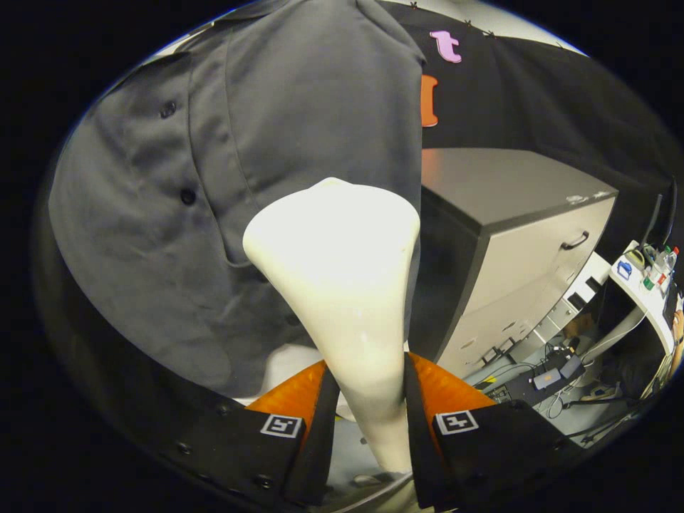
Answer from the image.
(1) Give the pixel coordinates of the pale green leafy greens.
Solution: I can't see the pale green leafy greens here.
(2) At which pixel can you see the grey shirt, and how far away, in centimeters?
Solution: (229, 178), 18.3 centimeters
